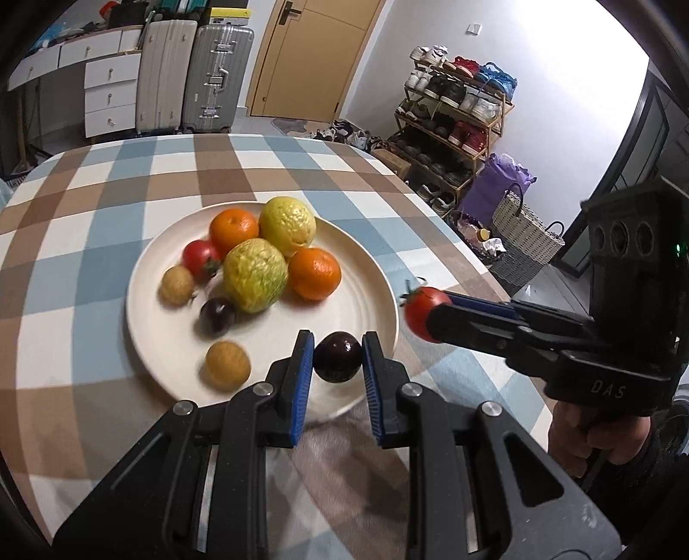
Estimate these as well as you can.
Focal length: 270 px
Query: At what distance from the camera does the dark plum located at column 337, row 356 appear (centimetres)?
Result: 11.6 cm
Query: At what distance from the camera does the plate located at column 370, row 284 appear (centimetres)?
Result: 23.1 cm
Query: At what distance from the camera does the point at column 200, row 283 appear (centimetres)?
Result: 18.3 cm
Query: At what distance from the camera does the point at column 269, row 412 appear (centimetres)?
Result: 7.4 cm
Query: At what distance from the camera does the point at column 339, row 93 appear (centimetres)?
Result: 214.9 cm
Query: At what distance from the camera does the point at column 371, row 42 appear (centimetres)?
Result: 178.1 cm
